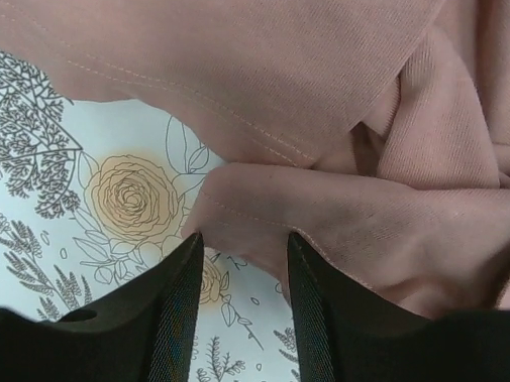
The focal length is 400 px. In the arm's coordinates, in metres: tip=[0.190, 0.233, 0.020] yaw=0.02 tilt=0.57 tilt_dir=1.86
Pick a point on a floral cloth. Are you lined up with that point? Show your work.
Floral cloth: pixel (58, 197)
Spot straight below the gripper: (244, 241)
Error right in the image: about -0.082 m
Error up in the image: about 0.010 m
Image right, in the arm's axes = (cos(yaw), sin(yaw)) = (cos(0.02), sin(0.02)) = (1.000, 0.020)
Image up, in the arm's axes = (-sin(yaw), cos(yaw)) = (-0.020, 1.000)
Move = error right * image right + error up * image up = -0.082 * (1.000, 0.020) + 0.010 * (-0.020, 1.000) = (-0.082, 0.008) m
Target = tip + move = (0.190, 0.233) + (-0.082, 0.008) = (0.108, 0.241) m
Distance to move = sqrt((-0.082)^2 + 0.008^2) = 0.082 m
Lined up (within 0.02 m)? 0.082 >= 0.02, so no
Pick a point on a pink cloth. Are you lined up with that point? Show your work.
Pink cloth: pixel (379, 88)
Spot straight below the gripper: (244, 241)
Error right in the image: about 0.040 m
Error up in the image: about 0.059 m
Image right, in the arm's axes = (cos(yaw), sin(yaw)) = (cos(0.02), sin(0.02)) = (1.000, 0.020)
Image up, in the arm's axes = (-sin(yaw), cos(yaw)) = (-0.020, 1.000)
Move = error right * image right + error up * image up = 0.040 * (1.000, 0.020) + 0.059 * (-0.020, 1.000) = (0.039, 0.060) m
Target = tip + move = (0.190, 0.233) + (0.039, 0.060) = (0.229, 0.293) m
Distance to move = sqrt(0.039^2 + 0.060^2) = 0.072 m
Lined up (within 0.02 m)? 0.072 >= 0.02, so no
